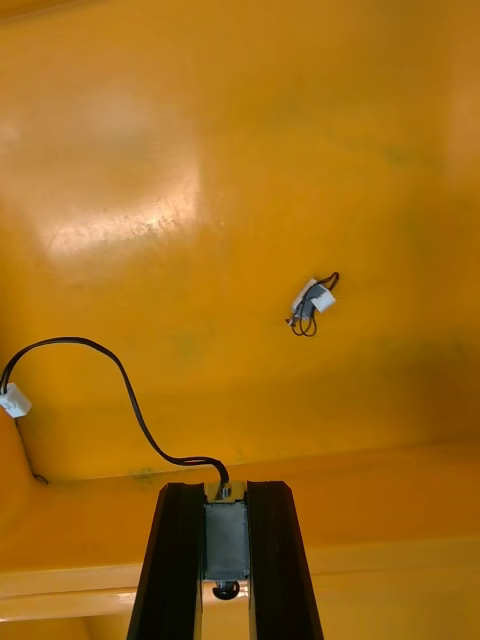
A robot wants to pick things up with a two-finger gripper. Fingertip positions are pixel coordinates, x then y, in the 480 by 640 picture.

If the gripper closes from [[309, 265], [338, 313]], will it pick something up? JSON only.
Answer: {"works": true}

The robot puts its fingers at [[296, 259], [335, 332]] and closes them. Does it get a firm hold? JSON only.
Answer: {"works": true}

